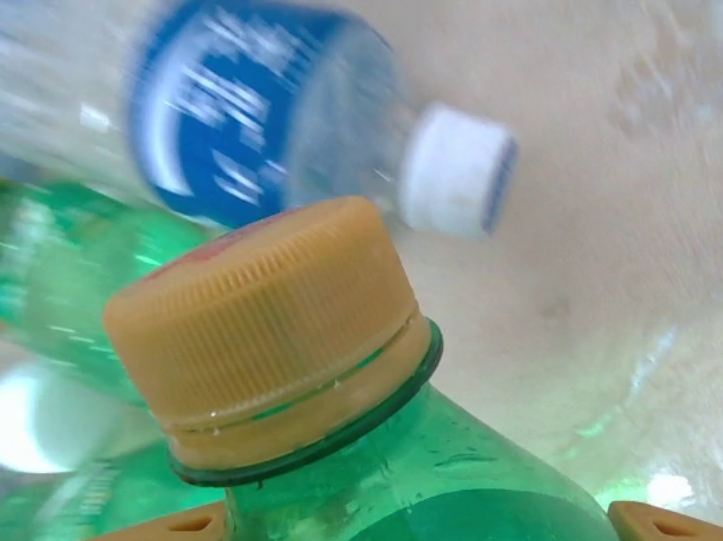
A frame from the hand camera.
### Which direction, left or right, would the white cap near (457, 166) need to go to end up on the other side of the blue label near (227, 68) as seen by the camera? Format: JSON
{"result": "left"}

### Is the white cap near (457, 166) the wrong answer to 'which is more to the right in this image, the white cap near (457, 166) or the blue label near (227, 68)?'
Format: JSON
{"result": "no"}

